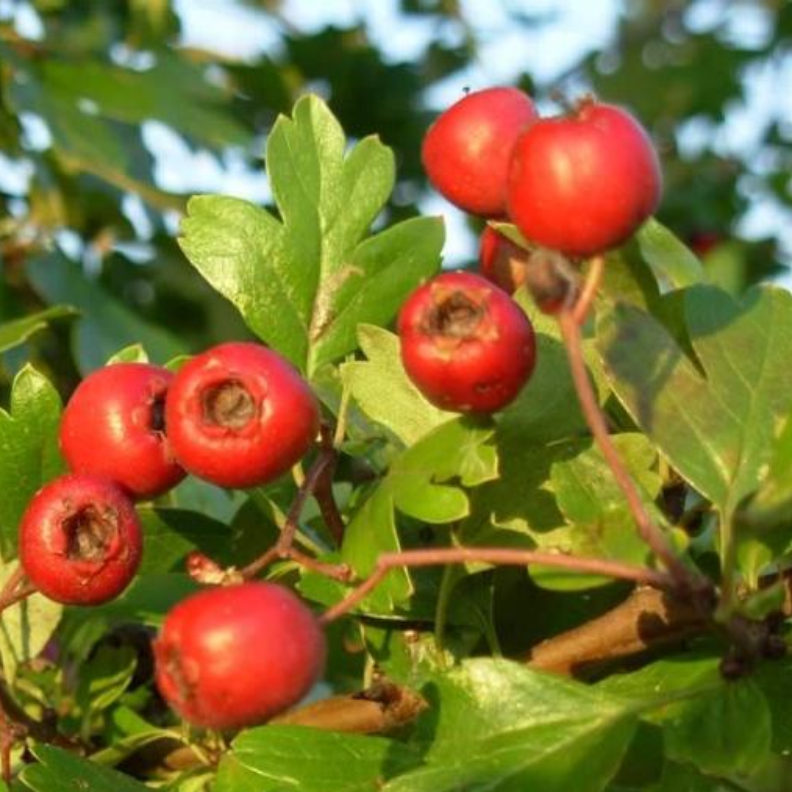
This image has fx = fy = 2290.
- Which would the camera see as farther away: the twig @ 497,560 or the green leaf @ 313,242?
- the green leaf
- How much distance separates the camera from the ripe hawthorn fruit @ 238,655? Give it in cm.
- 14.6 cm
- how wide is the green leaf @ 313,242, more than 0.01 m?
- yep
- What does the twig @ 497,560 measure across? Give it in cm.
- 0.1 cm
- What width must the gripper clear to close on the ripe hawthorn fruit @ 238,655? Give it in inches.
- 0.4 in
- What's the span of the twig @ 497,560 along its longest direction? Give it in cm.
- 2.3 cm
